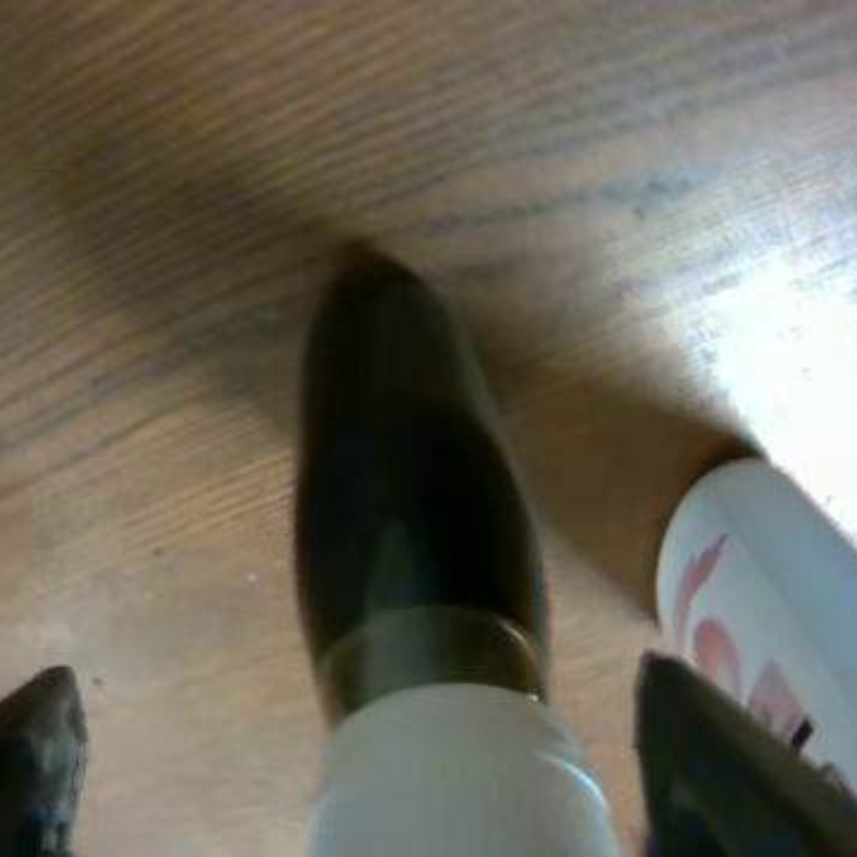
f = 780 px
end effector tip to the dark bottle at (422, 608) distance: 0.017 metres
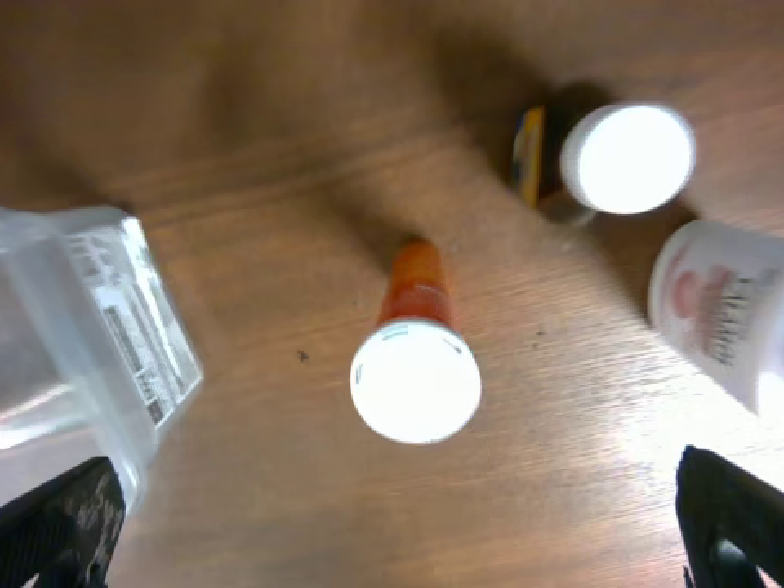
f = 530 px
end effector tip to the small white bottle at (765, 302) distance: 0.157 metres
